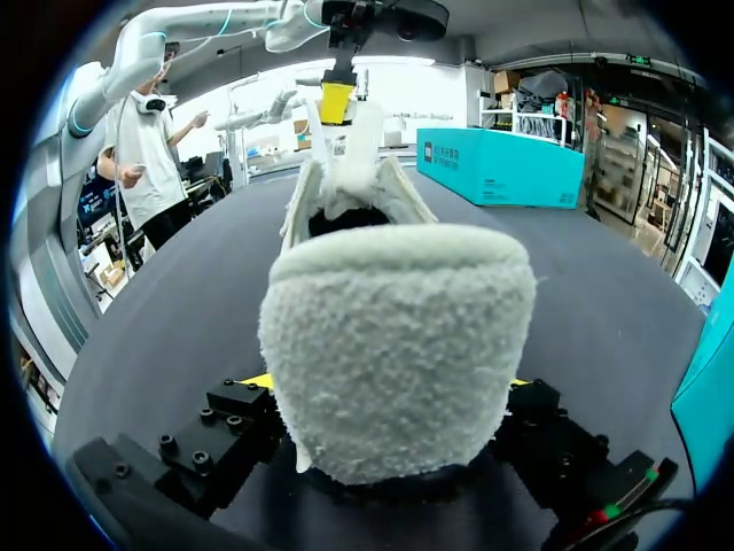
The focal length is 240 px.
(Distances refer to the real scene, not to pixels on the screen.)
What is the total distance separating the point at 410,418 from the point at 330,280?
0.120ft

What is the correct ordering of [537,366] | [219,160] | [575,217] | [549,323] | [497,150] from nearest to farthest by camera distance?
[537,366]
[549,323]
[497,150]
[575,217]
[219,160]

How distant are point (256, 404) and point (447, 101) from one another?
186.67 inches

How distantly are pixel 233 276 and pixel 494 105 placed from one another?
16.924 feet

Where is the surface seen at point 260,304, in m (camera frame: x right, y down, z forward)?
(-0.111, 0.020, 0.194)

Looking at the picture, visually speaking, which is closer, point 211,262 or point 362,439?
point 362,439

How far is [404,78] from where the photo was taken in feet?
10.02

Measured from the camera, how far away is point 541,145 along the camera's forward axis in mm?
329

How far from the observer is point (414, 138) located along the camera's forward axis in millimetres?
2123

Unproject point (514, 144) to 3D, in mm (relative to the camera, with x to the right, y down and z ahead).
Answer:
(225, -242, 326)

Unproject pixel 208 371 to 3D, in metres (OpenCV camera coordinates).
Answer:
(-0.130, 0.065, 0.133)

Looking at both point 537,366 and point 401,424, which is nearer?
point 401,424

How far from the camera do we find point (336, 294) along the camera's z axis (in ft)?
0.16

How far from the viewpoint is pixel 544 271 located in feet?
0.72

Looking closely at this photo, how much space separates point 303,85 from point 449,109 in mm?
3357

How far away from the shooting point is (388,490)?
0.157ft

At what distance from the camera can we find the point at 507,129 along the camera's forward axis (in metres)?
3.20

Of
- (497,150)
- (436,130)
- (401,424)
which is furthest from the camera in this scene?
(436,130)

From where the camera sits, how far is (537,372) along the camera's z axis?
0.13m

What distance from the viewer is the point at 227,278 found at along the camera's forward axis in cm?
23.2

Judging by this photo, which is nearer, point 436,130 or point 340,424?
point 340,424

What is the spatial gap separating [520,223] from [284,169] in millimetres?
1153

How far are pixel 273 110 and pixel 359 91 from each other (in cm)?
59.7
